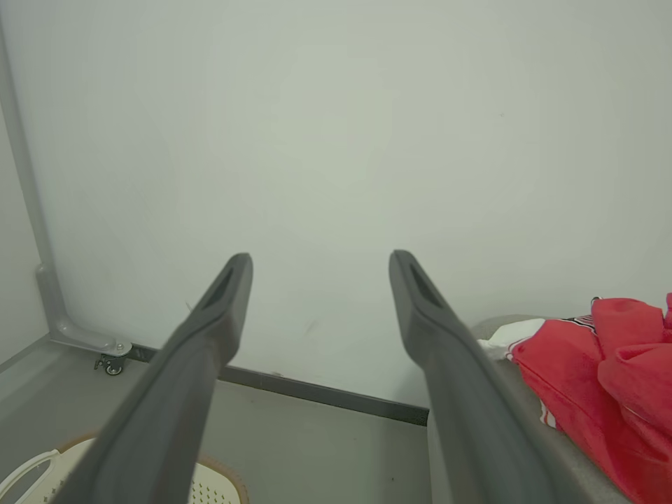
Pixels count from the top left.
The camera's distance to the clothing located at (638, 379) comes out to 10.5 inches.
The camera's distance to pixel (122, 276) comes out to 27.5 inches.
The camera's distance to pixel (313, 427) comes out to 26.9 inches.
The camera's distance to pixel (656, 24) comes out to 16.1 inches.
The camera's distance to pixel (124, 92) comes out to 21.3 inches.
